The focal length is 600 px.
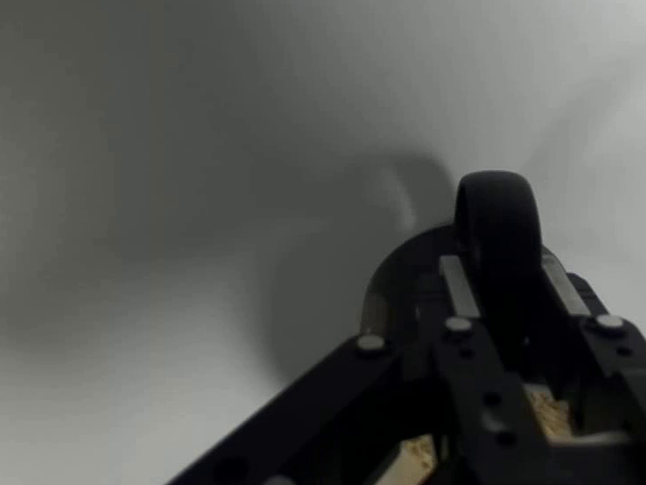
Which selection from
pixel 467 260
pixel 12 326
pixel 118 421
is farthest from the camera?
pixel 118 421

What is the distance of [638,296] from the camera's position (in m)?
0.232

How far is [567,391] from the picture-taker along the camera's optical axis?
13.0 cm

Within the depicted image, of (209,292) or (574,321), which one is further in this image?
(209,292)

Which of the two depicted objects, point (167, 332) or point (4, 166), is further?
point (167, 332)

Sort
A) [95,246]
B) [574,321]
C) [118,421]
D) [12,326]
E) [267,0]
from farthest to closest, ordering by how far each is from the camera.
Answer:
[118,421] → [12,326] → [95,246] → [267,0] → [574,321]

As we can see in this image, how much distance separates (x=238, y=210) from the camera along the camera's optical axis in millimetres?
239

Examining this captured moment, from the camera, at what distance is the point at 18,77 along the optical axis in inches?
8.86

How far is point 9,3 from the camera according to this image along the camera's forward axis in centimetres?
21.2

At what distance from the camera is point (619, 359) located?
0.112m

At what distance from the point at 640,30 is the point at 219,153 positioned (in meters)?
0.151

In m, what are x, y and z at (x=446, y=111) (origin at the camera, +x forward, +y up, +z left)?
(0.207, 0.046, -0.043)

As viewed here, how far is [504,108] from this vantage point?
203 mm

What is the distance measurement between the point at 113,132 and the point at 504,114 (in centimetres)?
14.2

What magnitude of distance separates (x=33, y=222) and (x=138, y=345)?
0.069 m

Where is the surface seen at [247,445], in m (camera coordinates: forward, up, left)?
(0.096, -0.032, 0.011)

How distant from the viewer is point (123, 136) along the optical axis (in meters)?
0.230

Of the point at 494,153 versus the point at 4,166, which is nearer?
the point at 494,153

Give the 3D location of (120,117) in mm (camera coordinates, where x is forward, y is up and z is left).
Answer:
(227, 46, 73)

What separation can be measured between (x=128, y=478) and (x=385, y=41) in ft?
0.844

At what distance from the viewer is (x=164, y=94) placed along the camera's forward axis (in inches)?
8.66

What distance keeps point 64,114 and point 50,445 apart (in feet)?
0.589

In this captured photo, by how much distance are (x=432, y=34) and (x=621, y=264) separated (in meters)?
0.116
